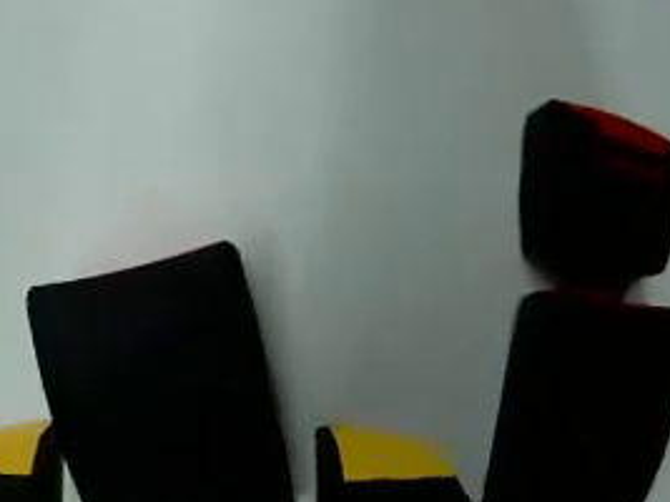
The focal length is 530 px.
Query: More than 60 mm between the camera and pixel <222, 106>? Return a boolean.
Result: True
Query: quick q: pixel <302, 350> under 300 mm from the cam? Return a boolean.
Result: True
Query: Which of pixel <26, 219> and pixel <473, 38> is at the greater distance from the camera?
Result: pixel <473, 38>
